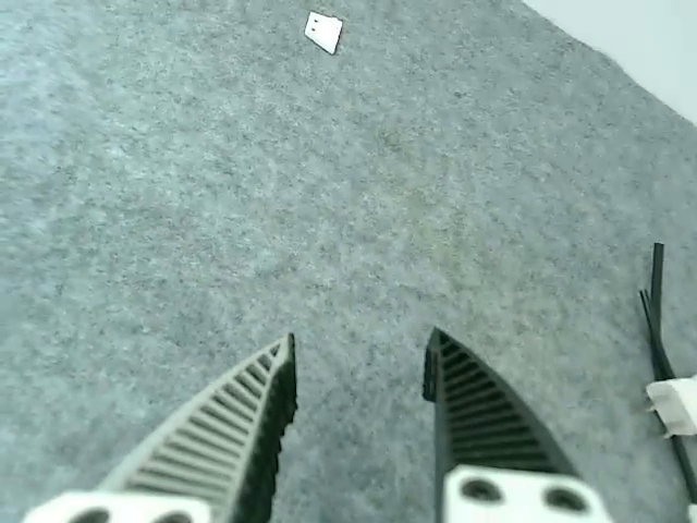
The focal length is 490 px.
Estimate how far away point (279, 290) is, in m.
0.212
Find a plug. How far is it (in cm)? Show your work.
Location: (675, 404)
Edge pixels: (671, 379), (673, 435)
Size in the image = √((673 - 671)² + (435 - 379)²) = 56 px
Real size ≈ 2.5 cm
Distance = focal length × real size / size in the image = 490 × 2.5 / 56 = 21.9 cm
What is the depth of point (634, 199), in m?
0.295
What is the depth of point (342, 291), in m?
0.220
